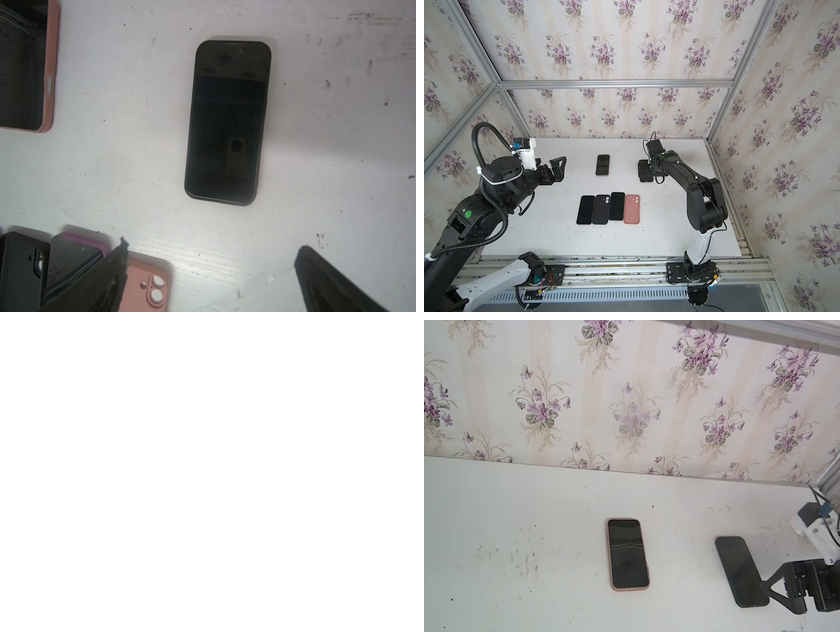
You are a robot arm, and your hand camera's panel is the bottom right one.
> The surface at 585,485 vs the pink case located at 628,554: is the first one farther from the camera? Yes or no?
Yes
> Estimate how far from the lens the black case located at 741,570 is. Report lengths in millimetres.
587 mm
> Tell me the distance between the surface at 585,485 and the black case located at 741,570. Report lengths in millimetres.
392 mm
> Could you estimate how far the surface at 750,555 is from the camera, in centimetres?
61.9 cm
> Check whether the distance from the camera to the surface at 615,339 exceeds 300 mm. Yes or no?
Yes
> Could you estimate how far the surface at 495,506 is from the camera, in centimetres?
58.5 cm
